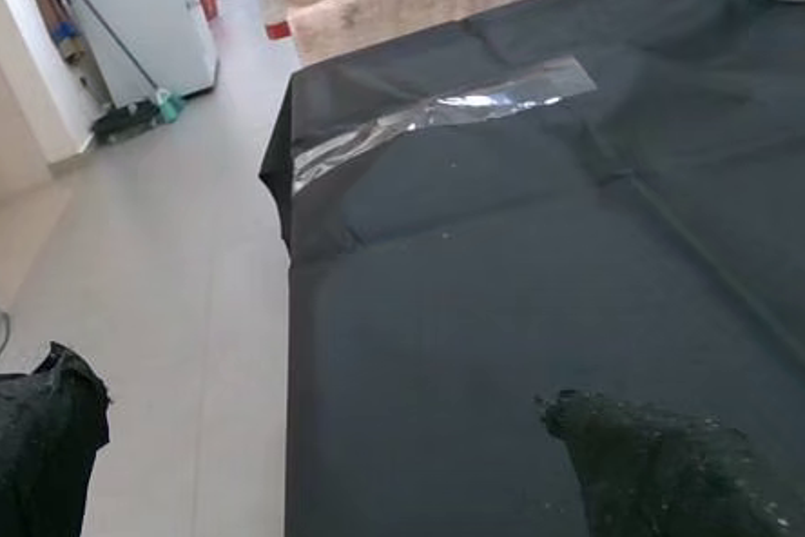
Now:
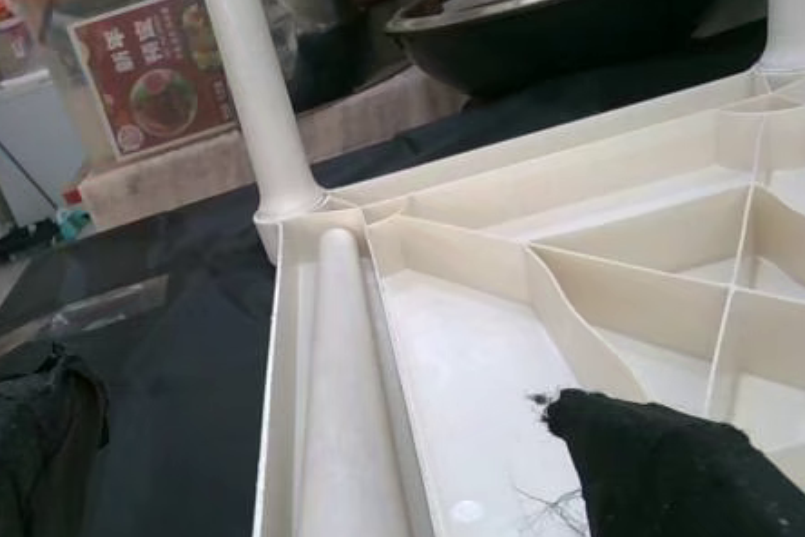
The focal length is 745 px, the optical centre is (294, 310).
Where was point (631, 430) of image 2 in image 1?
on the gripper
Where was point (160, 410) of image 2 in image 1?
[727, 179]
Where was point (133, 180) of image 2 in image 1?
[349, 11]
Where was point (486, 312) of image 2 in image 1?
out of view
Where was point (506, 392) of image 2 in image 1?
out of view
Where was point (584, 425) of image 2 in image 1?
on the gripper
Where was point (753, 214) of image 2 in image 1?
out of view
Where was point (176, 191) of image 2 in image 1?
[397, 24]
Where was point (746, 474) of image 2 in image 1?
on the gripper
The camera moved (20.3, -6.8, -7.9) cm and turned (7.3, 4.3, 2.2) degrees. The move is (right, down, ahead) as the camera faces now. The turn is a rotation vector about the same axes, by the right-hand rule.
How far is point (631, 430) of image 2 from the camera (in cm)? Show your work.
Same point in image 1: it moves with the camera, so can't triangulate
Depth ≈ 8.3 cm
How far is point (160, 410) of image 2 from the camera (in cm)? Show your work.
Same point in image 1: (727, 179)
Lens distortion: small
With the camera's turn undone = (727, 179) rotated by (-7.3, -4.3, -2.2) degrees = (646, 264)
Shift in x = 646 - 160 = 486 px
Pixels from centre = 646 - 294 = 352 px
Depth = (focal length × move right - pixels from centre × move ahead) / shift = (745 × 20.3 - 352 × (-7.9)) / 486 = (15123.5 - (-2780.8)) / 486 = 17904.3 / 486 = 36.8 cm
